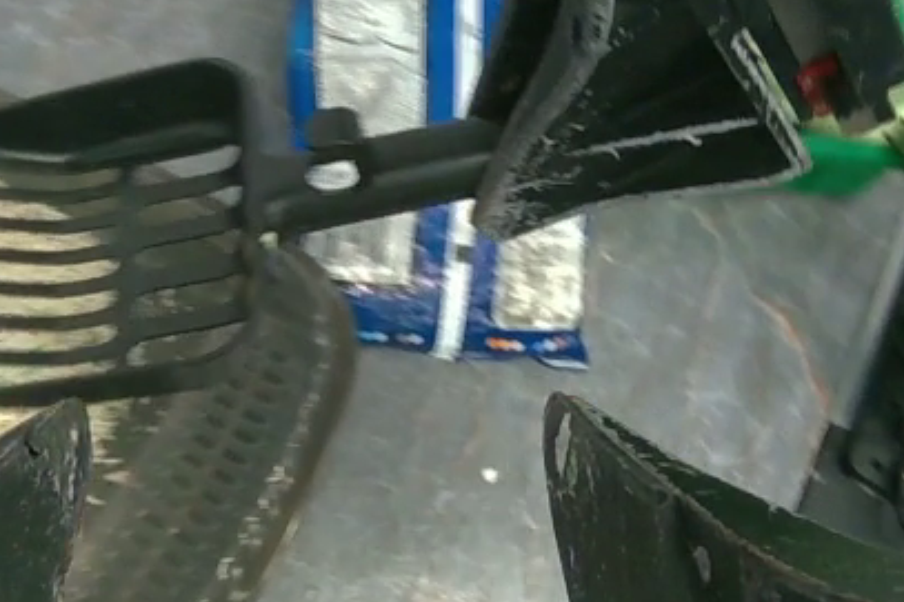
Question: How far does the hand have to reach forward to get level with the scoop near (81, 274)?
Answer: Roughly 8.9 centimetres

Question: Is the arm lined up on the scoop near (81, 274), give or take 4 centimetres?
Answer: No

